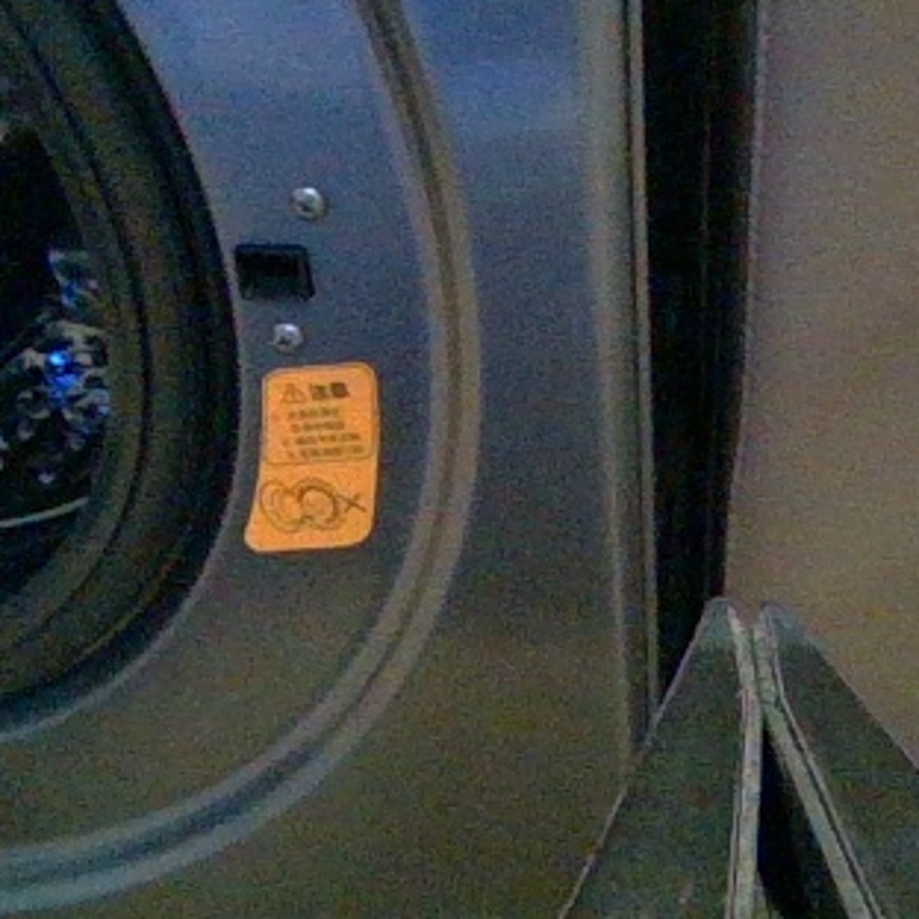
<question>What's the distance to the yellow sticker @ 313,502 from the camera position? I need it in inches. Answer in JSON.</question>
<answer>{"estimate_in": 12.8}</answer>
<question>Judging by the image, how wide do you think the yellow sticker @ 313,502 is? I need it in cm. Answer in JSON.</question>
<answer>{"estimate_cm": 3.3}</answer>
